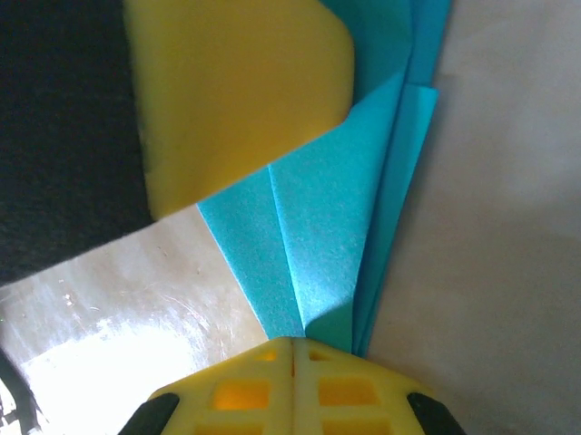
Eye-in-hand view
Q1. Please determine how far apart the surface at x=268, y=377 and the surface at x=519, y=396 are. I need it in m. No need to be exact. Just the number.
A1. 0.05

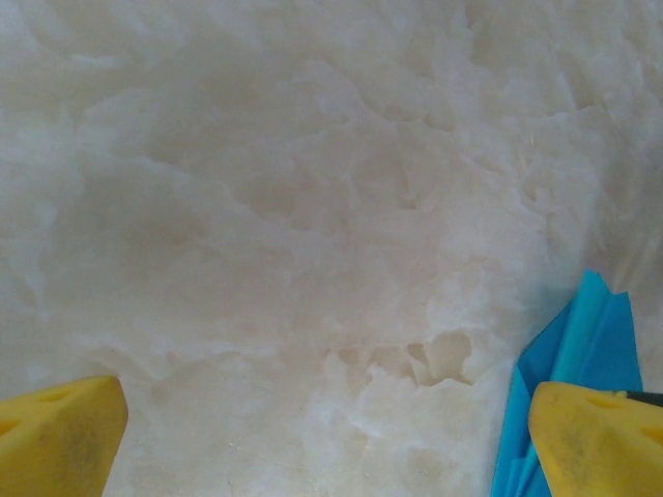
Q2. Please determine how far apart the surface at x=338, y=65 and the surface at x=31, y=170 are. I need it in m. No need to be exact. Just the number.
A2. 0.13

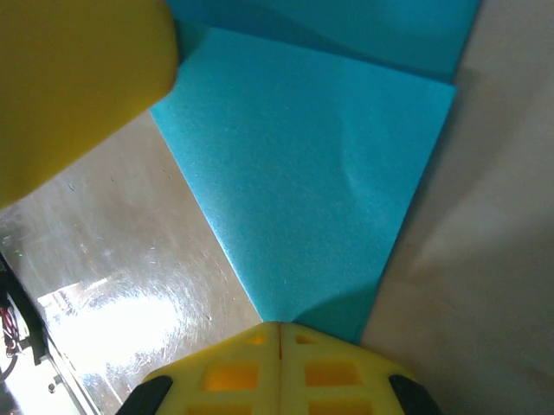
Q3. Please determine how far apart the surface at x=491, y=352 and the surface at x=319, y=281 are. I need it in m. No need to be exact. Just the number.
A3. 0.04

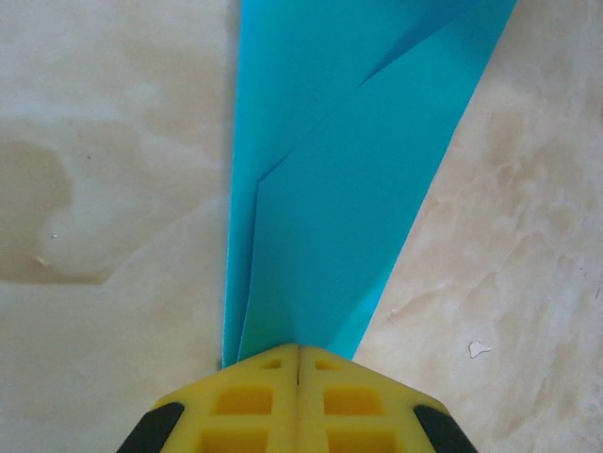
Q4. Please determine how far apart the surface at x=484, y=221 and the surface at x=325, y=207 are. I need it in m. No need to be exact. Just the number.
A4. 0.07

